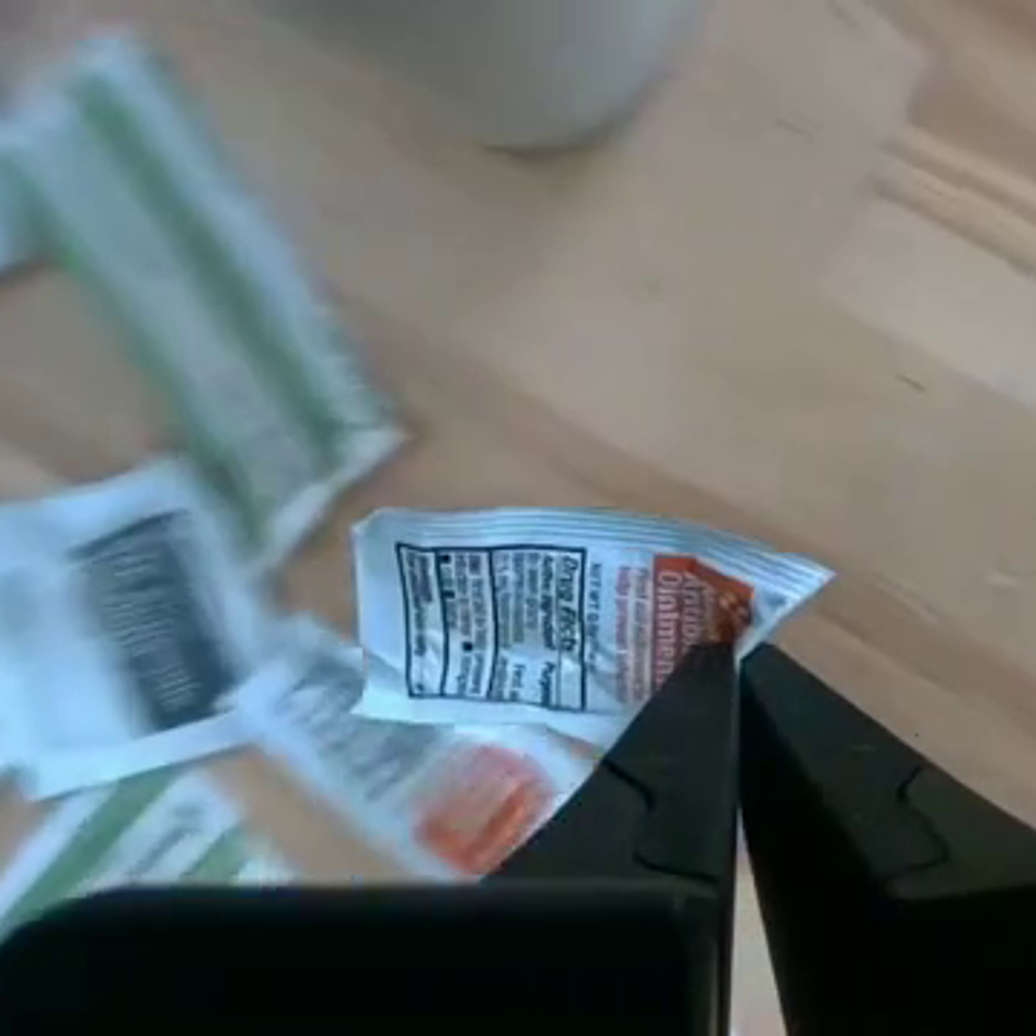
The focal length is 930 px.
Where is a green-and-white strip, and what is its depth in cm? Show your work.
Location: (151, 220)
Edges: (58, 81), (333, 493)
Size in pixels = sqrt((333 - 58)**2 + (493 - 81)**2) = 495 px
True size ~ 8.3 cm
Depth = focal length * true size / size in pixels = 930 * 8.3 / 495 = 15.6 cm
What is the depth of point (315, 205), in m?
0.152
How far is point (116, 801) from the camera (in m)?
0.166
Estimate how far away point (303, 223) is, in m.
0.152
